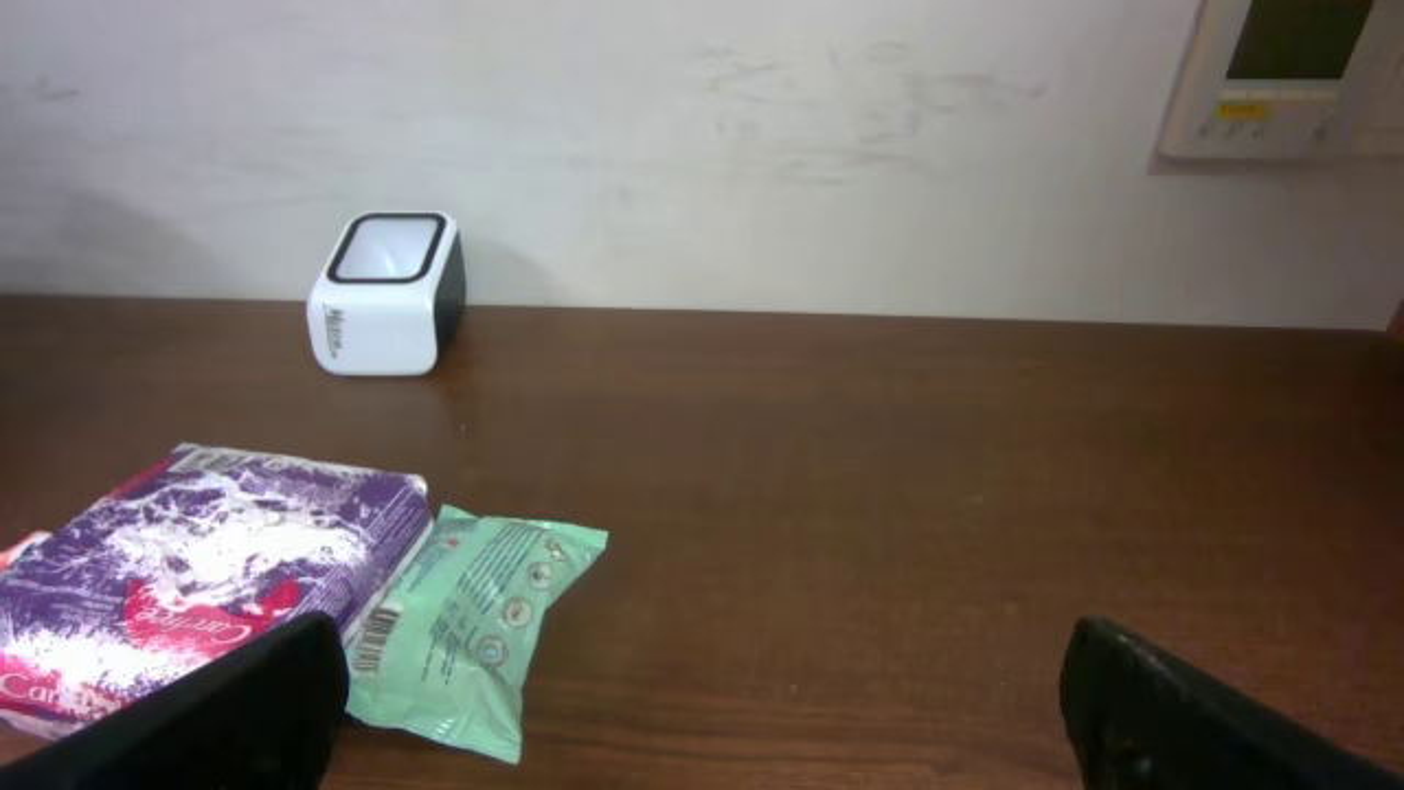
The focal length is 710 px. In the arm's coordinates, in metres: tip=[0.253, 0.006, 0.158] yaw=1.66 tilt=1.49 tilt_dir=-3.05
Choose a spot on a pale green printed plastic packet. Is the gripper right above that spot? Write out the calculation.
Pale green printed plastic packet: pixel (446, 639)
Spot straight below the gripper: below the image
Gap right in the image ≈ -0.092 m
Gap up in the image ≈ 0.117 m
Image right, in the arm's axes = (cos(yaw), sin(yaw)) = (cos(1.66), sin(1.66)) = (-0.089, 0.996)
Image up, in the arm's axes = (-sin(yaw), cos(yaw)) = (-0.996, -0.089)
Move = gap right · image right + gap up · image up = -0.092 · (-0.089, 0.996) + 0.117 · (-0.996, -0.089) = (-0.108, -0.102) m
Goal = tip + move = (0.253, 0.006) + (-0.108, -0.102) = (0.145, -0.096) m
Length of the move = √((-0.108)² + (-0.102)²) = 0.149 m
Lined up (within 0.02 m)? 0.149 ≥ 0.02, so no
